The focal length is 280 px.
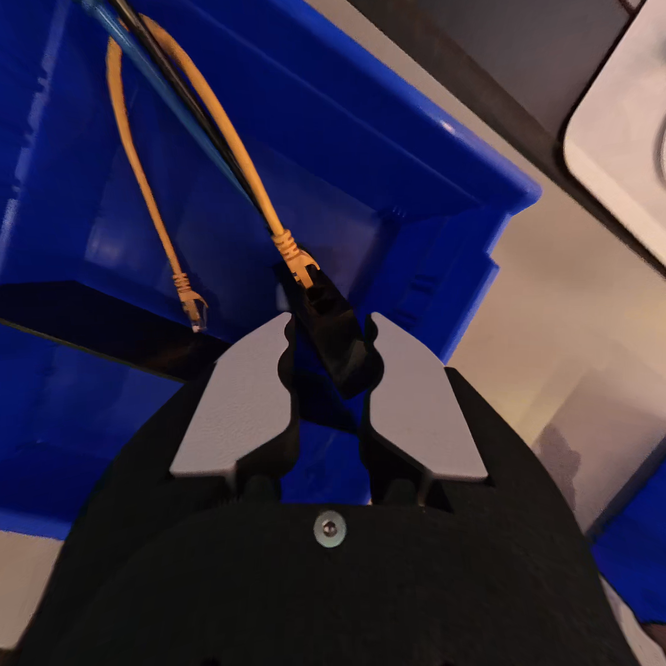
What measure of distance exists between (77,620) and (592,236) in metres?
0.353

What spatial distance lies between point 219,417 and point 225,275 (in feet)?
0.474

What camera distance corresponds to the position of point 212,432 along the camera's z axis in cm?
7.0

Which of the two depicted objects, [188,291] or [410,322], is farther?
[188,291]

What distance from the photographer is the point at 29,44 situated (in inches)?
4.22

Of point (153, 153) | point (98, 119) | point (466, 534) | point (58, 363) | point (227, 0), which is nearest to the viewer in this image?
point (466, 534)

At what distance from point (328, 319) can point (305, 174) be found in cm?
11.5

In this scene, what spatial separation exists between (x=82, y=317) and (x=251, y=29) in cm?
14.7

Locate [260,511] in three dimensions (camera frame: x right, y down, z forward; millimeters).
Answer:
(-13, 33, 52)

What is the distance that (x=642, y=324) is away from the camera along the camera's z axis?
277 mm

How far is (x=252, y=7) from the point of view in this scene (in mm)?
91

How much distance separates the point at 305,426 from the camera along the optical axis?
223mm

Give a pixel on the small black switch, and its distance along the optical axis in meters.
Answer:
[326, 324], 0.135 meters

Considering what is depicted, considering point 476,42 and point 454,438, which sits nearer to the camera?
point 454,438

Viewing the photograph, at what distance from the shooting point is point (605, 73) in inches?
8.03

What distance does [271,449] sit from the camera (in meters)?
0.068

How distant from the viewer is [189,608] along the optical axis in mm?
40

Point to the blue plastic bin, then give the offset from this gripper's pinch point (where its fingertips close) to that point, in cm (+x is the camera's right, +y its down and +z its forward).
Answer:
(360, 119), offset (1.3, -8.3, -2.5)

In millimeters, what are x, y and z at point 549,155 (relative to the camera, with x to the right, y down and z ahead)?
(169, -138, 218)
